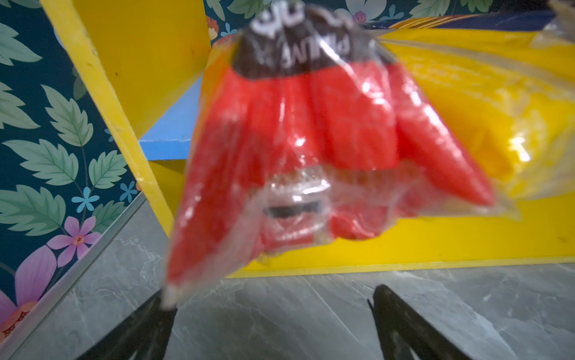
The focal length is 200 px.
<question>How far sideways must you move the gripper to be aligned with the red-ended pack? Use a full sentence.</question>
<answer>Compared with the fingertips, the red-ended pack sits off to the side by 1.2 centimeters right.</answer>
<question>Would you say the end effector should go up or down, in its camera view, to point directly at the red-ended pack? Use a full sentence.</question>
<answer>In my own camera frame, to point at the red-ended pack I have to go up.</answer>
